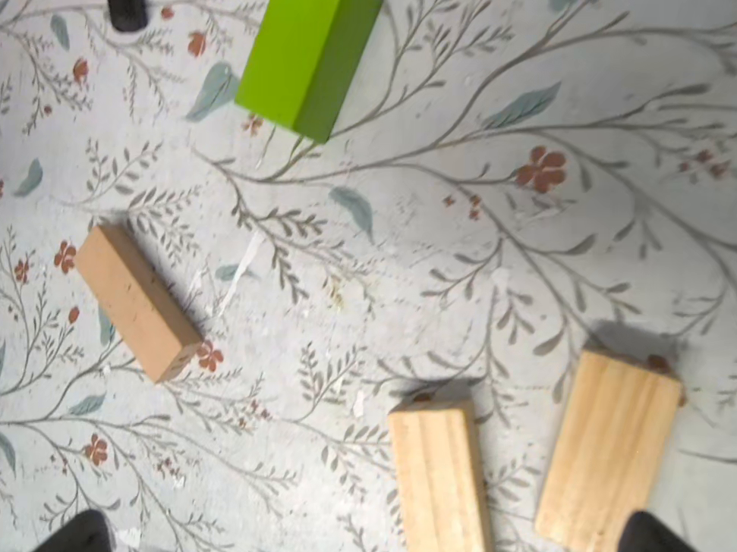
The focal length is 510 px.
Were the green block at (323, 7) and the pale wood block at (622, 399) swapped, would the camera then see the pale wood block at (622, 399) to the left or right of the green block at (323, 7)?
left
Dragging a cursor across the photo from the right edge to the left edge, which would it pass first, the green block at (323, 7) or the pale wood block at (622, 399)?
the pale wood block
